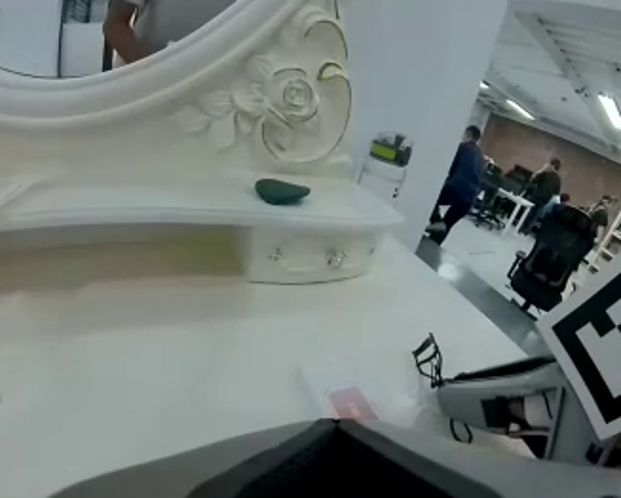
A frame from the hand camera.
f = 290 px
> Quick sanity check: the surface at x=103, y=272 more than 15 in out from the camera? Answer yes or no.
No.
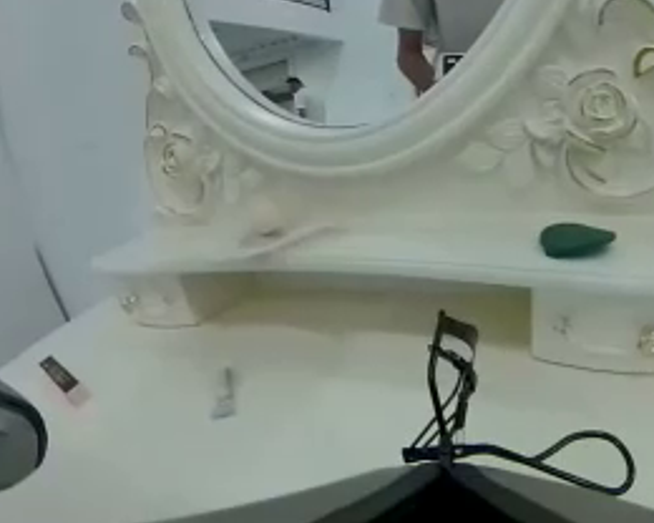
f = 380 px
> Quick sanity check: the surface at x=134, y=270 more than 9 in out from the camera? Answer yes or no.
Yes.
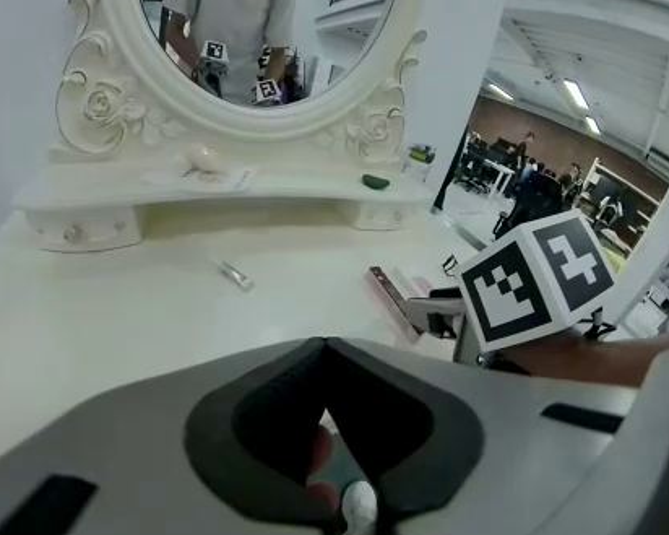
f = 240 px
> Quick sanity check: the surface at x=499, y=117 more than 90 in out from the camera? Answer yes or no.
Yes.
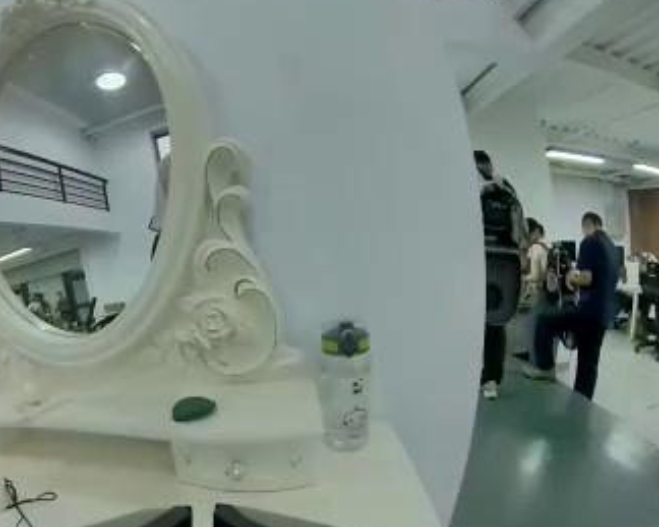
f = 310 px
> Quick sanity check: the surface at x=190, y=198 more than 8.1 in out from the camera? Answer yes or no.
Yes.
